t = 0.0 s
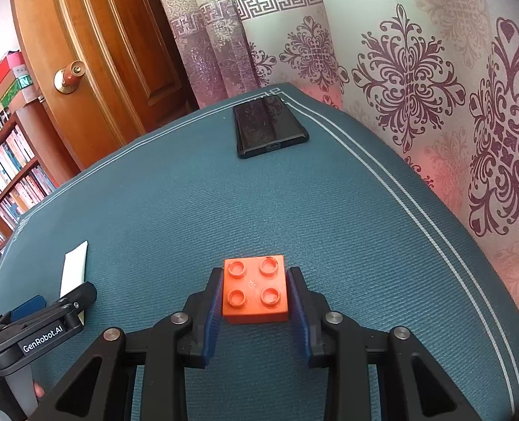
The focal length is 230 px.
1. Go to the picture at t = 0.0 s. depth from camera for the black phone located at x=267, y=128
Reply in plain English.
The camera sees the black phone located at x=267, y=128 at a depth of 25 cm.
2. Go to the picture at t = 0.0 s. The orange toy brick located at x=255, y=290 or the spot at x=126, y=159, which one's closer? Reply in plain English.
Weighing the spot at x=126, y=159 against the orange toy brick located at x=255, y=290 for camera distance, the nearer is the orange toy brick located at x=255, y=290.
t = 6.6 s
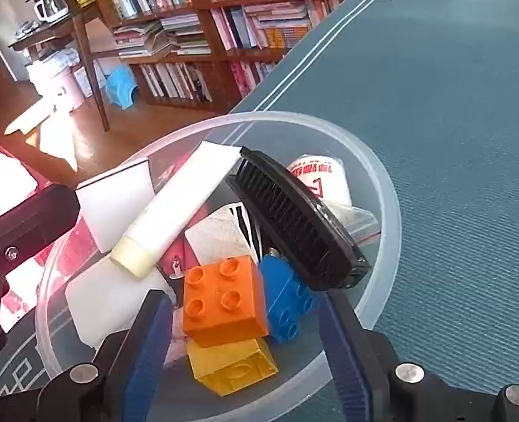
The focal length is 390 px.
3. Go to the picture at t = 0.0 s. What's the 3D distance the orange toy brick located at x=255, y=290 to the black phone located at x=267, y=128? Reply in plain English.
distance from the orange toy brick located at x=255, y=290 to the black phone located at x=267, y=128 is roughly 19 cm
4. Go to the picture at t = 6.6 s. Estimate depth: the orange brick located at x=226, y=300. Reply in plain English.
Judging by eye, the orange brick located at x=226, y=300 is 15 cm from the camera.
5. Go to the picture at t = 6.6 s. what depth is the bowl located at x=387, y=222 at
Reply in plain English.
The distance from the camera to the bowl located at x=387, y=222 comes out to 16 cm.
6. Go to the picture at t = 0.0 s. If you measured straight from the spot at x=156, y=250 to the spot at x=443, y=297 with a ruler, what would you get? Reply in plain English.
The estimated distance from the spot at x=443, y=297 to the spot at x=156, y=250 is 20 cm.
